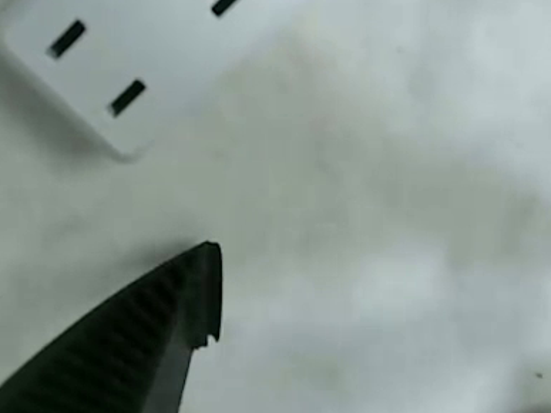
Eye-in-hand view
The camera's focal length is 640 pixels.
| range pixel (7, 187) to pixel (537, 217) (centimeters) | 10.5 |
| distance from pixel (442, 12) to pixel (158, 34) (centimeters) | 5.4 |
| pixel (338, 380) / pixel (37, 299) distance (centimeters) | 6.4 |
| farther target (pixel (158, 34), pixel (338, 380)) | pixel (338, 380) |
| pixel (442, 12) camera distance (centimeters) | 12.2 |
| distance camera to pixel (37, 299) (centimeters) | 13.0 |
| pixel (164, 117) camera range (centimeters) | 11.8 |
